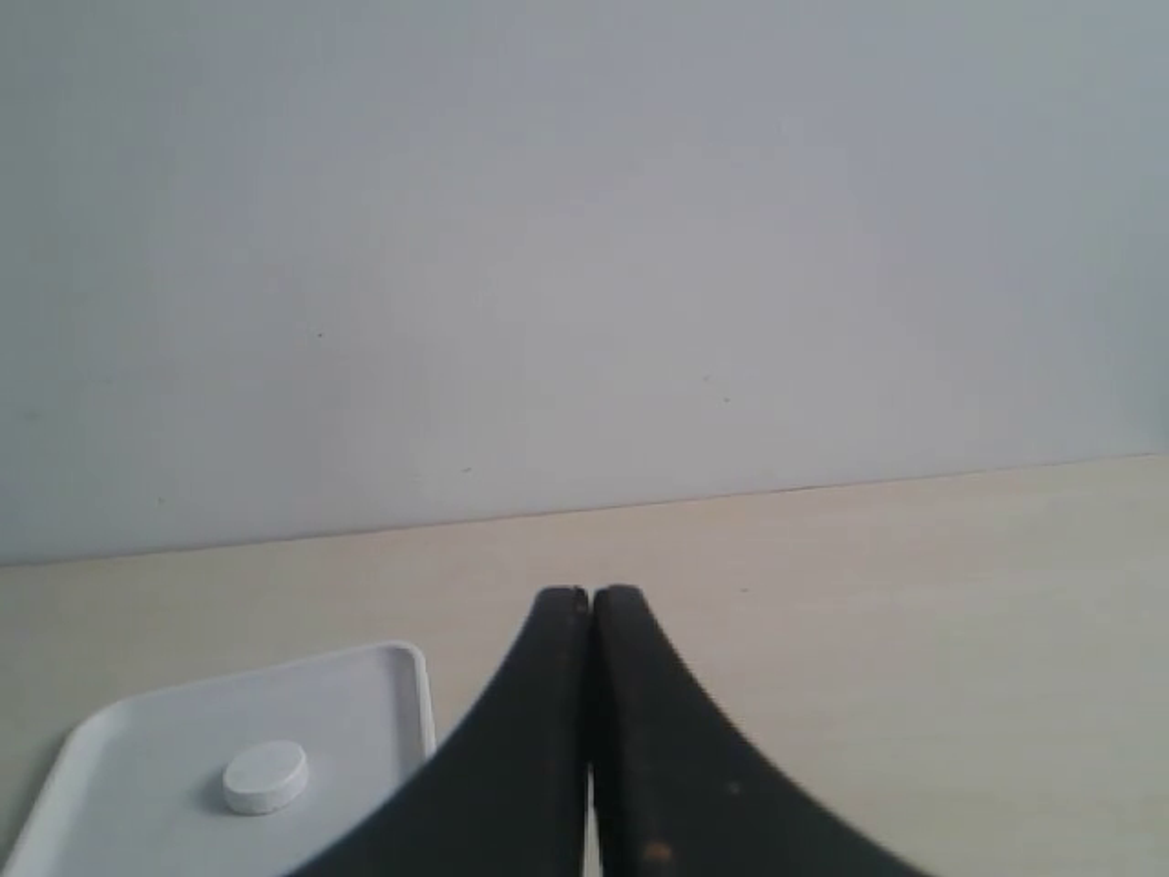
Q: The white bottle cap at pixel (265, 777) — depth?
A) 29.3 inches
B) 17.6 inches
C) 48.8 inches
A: B
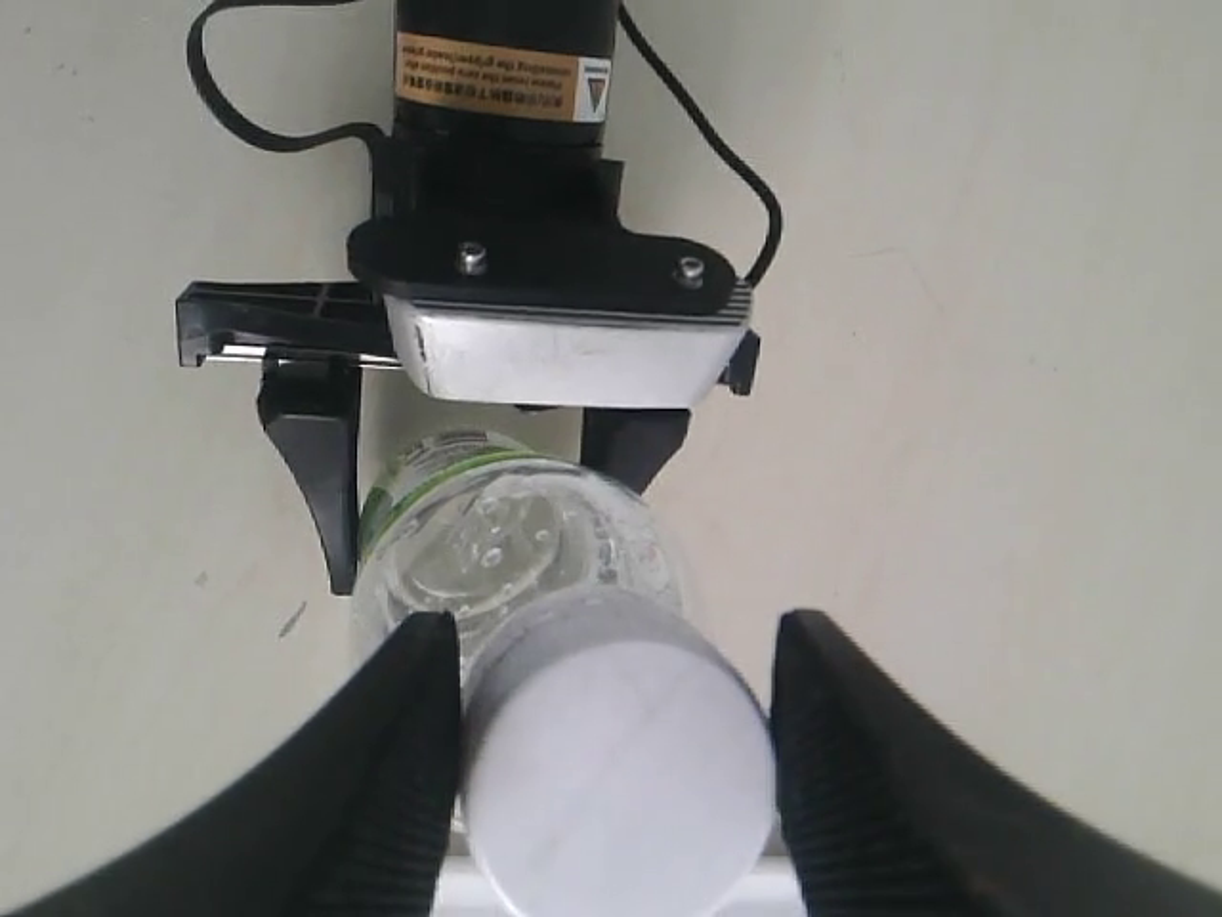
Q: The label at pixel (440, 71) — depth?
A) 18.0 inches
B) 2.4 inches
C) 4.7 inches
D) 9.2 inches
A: D
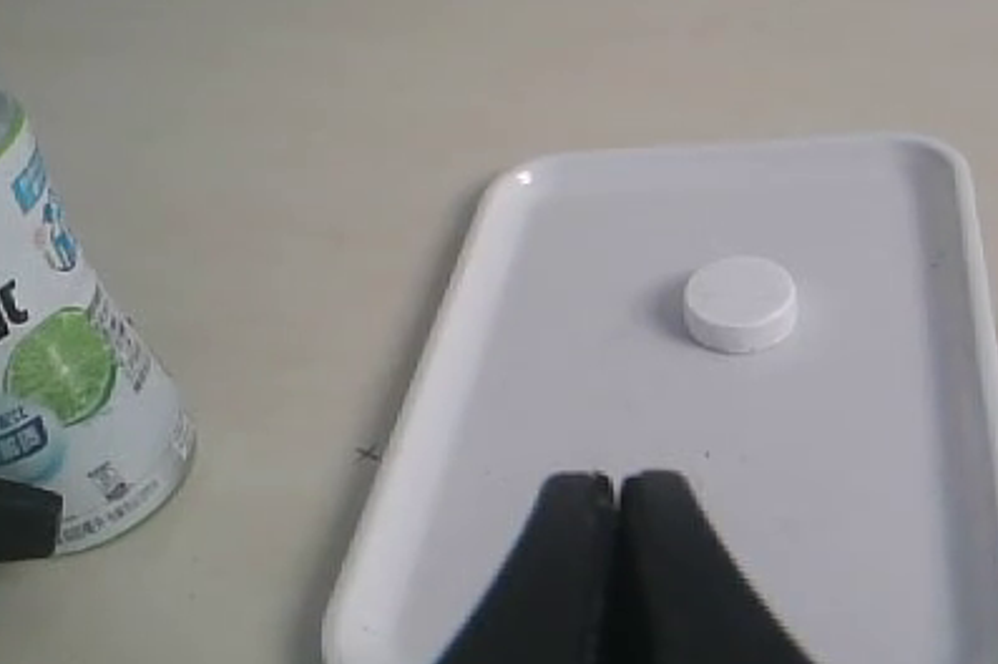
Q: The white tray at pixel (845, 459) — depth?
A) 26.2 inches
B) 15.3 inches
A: B
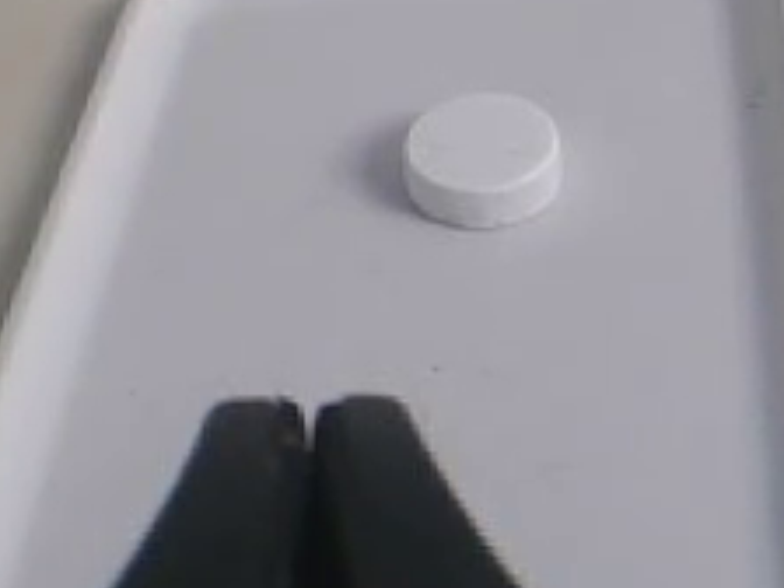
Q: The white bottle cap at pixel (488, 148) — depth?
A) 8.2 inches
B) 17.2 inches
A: B
